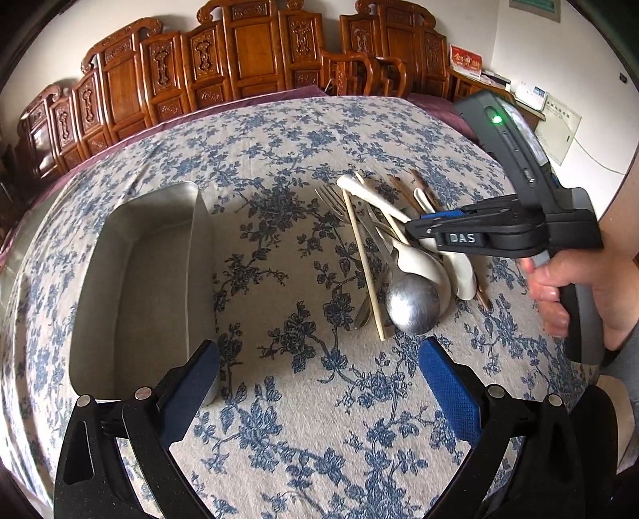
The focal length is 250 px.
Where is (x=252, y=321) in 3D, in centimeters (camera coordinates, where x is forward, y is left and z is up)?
(18.9, 5.3, -4.0)

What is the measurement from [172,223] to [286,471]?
270mm

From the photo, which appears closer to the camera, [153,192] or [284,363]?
[284,363]

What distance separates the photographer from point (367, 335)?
0.600 feet

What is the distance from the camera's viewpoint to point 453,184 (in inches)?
12.10

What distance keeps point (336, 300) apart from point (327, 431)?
104 millimetres

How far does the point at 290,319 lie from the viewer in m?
0.190

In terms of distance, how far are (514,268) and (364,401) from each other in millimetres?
229

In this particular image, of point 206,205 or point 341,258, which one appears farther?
point 206,205

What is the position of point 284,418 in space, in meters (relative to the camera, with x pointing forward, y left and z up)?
(0.146, 0.024, -0.101)

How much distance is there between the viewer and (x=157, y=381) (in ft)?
0.505

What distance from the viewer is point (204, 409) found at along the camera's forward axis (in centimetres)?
14.5

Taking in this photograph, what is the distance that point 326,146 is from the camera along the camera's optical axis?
35.5 centimetres

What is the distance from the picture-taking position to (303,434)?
0.139 metres

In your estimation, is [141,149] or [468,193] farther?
[141,149]

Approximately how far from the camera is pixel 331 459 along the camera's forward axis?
12.9 centimetres

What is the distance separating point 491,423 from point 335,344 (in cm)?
13.5
